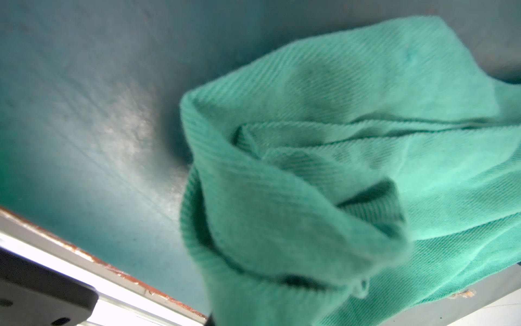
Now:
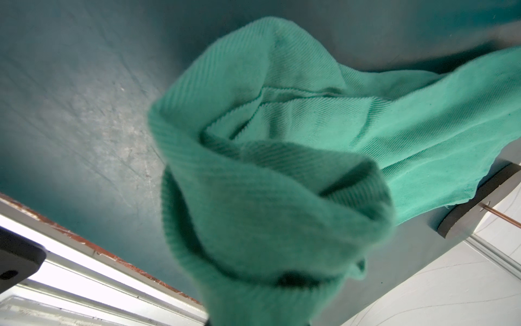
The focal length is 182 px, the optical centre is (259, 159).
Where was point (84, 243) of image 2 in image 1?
[137, 283]
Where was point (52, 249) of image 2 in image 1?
[104, 291]
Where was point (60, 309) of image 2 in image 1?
out of view
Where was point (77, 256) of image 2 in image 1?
[129, 296]
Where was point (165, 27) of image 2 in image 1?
[267, 22]
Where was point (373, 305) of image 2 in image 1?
out of view
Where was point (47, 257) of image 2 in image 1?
[100, 298]
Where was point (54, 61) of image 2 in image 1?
[122, 76]
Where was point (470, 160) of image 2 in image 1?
out of view
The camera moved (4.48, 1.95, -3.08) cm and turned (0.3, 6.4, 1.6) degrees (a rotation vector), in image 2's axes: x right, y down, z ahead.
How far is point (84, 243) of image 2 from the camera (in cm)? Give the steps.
In image 1: (137, 283)
Lens distortion: small, but non-square pixels can throw off triangulation
Estimated depth ~ 14.2 cm
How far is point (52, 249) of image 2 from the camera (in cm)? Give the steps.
In image 1: (104, 291)
Lens distortion: small, but non-square pixels can throw off triangulation
Estimated depth ~ 13.6 cm
